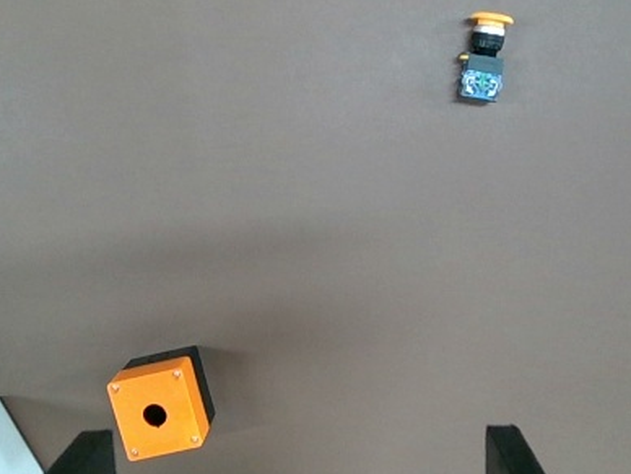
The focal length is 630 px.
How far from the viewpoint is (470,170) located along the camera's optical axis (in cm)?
59.7

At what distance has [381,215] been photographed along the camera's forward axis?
609mm

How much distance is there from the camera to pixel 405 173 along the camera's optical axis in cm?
60.1

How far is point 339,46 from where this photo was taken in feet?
1.913

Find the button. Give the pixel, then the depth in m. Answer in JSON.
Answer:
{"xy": [482, 59], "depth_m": 0.555}

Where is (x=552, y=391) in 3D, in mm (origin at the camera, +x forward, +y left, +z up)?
(630, -239, -156)

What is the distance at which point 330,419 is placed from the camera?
2.123 ft

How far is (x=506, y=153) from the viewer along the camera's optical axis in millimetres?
592

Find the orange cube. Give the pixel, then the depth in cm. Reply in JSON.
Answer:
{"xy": [160, 404], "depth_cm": 58.2}

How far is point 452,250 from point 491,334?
0.311 feet

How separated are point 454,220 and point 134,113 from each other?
0.325 meters

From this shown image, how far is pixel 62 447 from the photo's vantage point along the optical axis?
0.665 metres

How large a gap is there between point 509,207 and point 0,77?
1.654 ft

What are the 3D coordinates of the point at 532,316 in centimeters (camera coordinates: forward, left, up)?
(61.8, -21.5, -7.9)

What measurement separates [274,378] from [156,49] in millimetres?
340

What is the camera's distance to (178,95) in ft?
1.965

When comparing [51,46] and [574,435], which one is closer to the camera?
[51,46]
